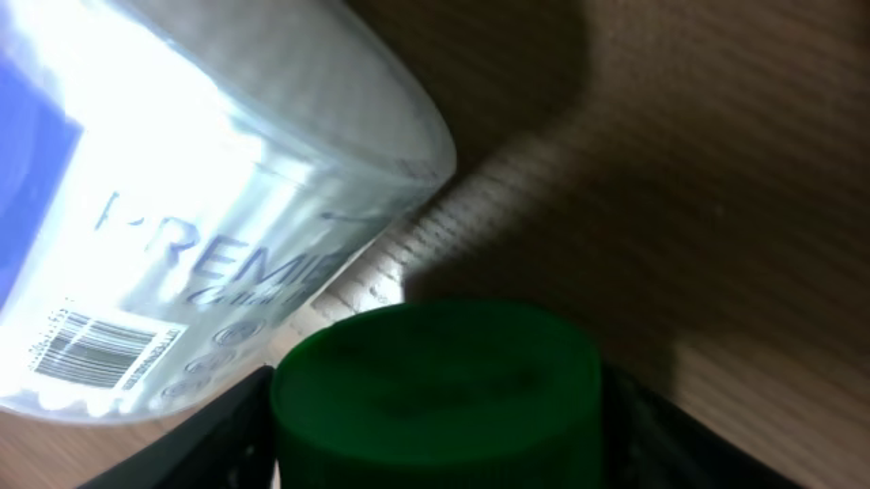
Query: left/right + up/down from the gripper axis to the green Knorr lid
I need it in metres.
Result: 0.00 right, then 0.01 up
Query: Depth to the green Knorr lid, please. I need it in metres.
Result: 0.08
